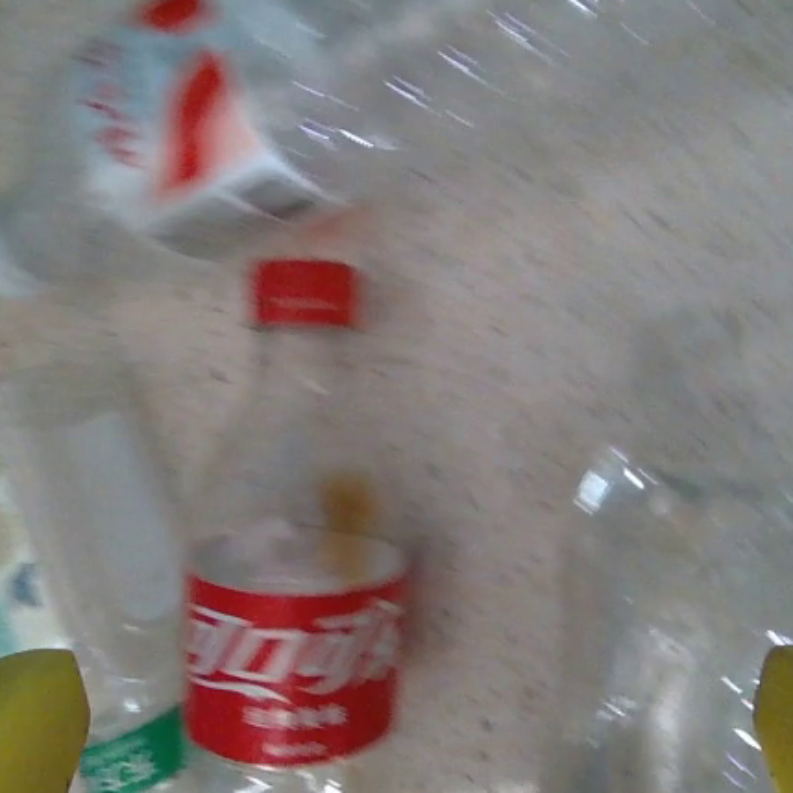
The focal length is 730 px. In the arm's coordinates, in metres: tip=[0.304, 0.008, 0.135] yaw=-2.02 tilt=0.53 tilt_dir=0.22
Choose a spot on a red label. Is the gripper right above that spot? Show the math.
Red label: at (291, 675)
Spot straight below the gripper: (565, 514)
Error right in the image ≈ -0.058 m
Error up in the image ≈ -0.032 m
Image right, in the arm's axes = (cos(yaw), sin(yaw)) = (cos(-2.02), sin(-2.02)) = (-0.434, -0.901)
Image up, in the arm's axes = (-sin(yaw), cos(yaw)) = (0.901, -0.434)
Move = error right × image right + error up × image up = -0.058 × (-0.434, -0.901) + (-0.032) × (0.901, -0.434) = (-0.004, 0.066) m
New position = tip + move = (0.304, 0.008) + (-0.004, 0.066) = (0.300, 0.074) m
Distance to move = √((-0.004)² + 0.066²) = 0.066 m
Lined up (within 0.02 m)? 0.066 ≥ 0.02, so no
